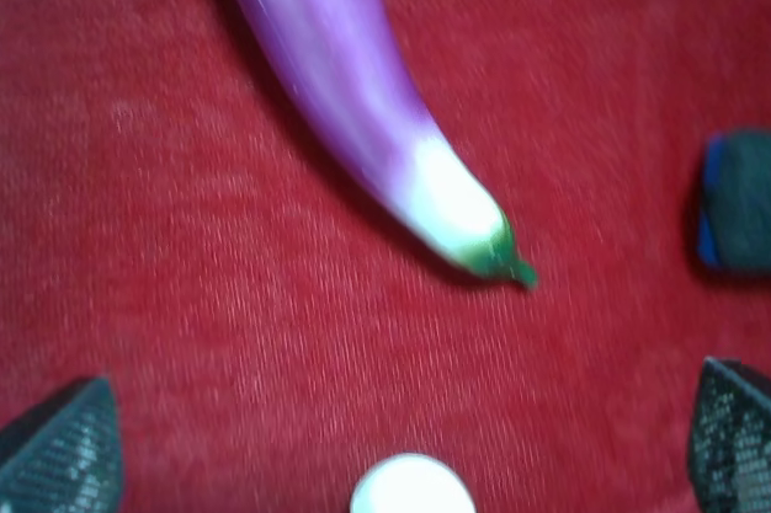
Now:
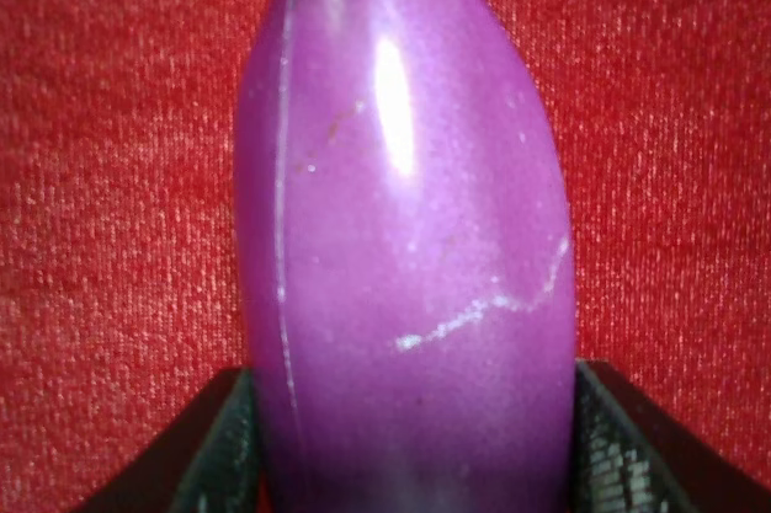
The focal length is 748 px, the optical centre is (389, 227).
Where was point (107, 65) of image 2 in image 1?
out of view
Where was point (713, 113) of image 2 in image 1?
out of view
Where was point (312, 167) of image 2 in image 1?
out of view
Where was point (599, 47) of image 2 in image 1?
out of view
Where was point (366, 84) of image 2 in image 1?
out of view
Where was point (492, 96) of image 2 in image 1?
out of view
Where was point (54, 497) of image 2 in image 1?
on the gripper
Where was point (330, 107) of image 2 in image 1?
out of view
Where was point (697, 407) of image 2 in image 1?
on the gripper
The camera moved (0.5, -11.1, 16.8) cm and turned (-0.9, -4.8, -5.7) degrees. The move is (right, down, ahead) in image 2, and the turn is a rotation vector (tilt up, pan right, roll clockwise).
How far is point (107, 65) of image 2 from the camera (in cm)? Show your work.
Match in image 1: out of view, so can't triangulate
Depth ~ 13.9 cm
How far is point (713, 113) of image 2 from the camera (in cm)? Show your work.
Match in image 1: out of view, so can't triangulate
Depth ~ 14.0 cm
